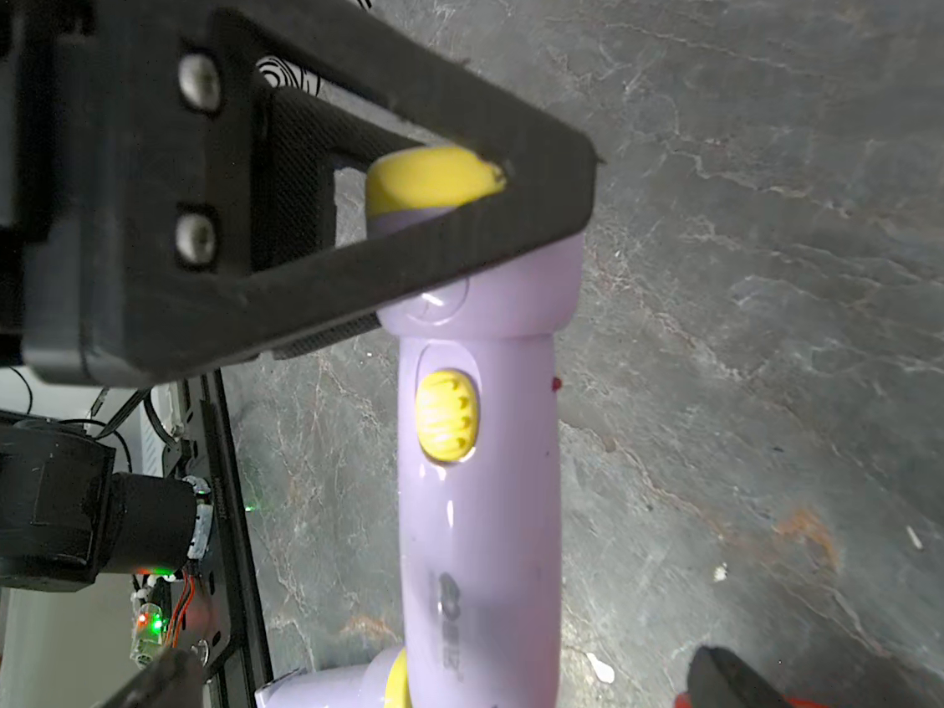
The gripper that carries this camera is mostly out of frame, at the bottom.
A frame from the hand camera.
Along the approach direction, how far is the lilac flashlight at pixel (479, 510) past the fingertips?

about 0.9 in

